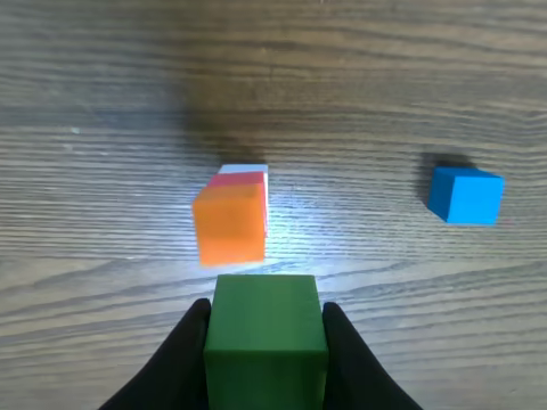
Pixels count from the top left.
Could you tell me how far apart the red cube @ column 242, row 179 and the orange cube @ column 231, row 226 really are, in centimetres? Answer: roughly 3.7 cm
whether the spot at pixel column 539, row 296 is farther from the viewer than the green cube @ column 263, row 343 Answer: yes
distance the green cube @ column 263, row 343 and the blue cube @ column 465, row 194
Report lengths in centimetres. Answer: roughly 16.0 cm
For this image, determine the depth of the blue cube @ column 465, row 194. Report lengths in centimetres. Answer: roughly 19.5 cm
